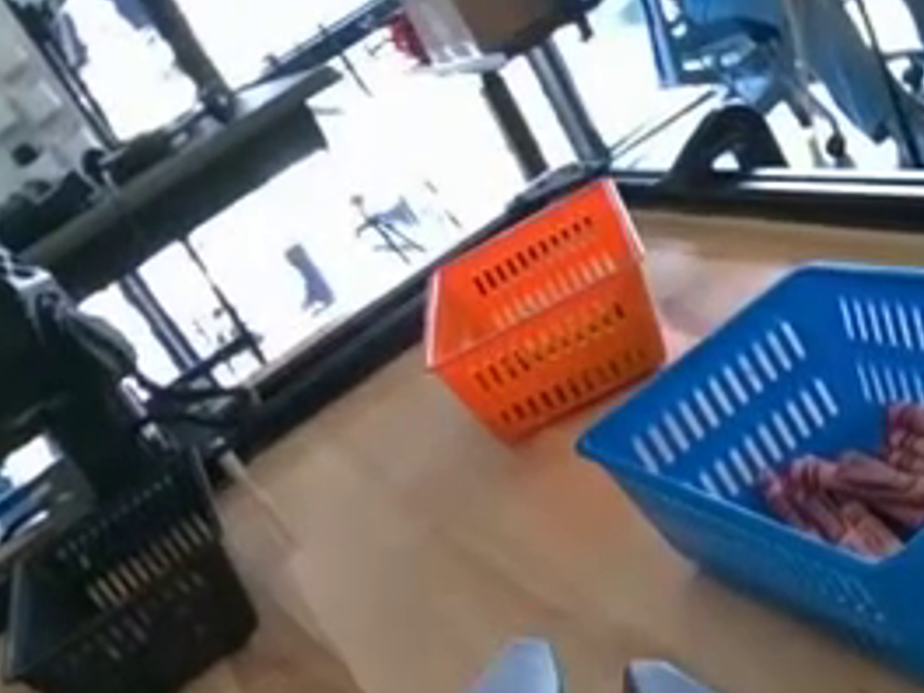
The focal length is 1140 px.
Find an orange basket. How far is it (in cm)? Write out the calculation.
Location: (544, 341)
Edge pixels: (435, 371), (642, 268)
Size in pixels = √((642 - 435)² + (371 - 268)²) = 231 px
Actual size ≈ 10.4 cm
Depth = focal length × actual size / size in pixels = 1140 × 10.4 / 231 = 51.3 cm
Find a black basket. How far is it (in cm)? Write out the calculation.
Location: (131, 607)
Edge pixels: (20, 681), (218, 541)
Size in pixels = √((218 - 20)² + (681 - 541)²) = 242 px
Actual size ≈ 10.1 cm
Depth = focal length × actual size / size in pixels = 1140 × 10.1 / 242 = 47.6 cm
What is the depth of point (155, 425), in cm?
73.6
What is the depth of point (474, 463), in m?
0.558
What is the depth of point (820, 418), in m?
0.411
